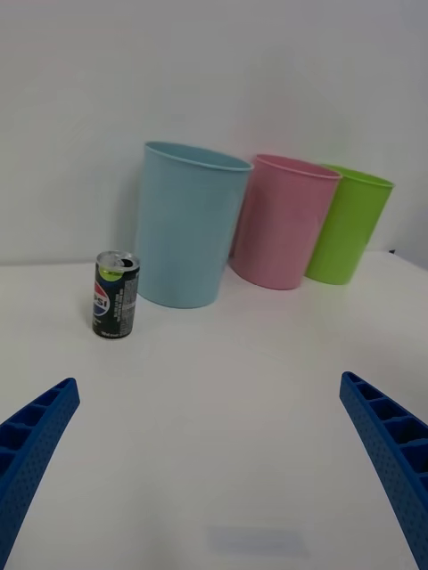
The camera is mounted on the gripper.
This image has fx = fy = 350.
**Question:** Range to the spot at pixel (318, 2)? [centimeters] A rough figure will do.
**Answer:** Approximately 59 centimeters

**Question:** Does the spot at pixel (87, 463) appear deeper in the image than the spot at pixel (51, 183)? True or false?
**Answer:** False

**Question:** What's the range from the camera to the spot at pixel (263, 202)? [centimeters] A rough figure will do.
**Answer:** Approximately 62 centimeters

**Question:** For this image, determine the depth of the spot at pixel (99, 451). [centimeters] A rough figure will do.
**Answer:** Approximately 31 centimeters

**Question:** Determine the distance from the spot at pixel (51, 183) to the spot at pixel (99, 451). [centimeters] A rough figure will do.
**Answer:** Approximately 41 centimeters

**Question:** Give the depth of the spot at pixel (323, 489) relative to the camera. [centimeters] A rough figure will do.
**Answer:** Approximately 31 centimeters

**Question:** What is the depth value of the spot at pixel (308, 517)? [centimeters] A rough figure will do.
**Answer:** Approximately 29 centimeters

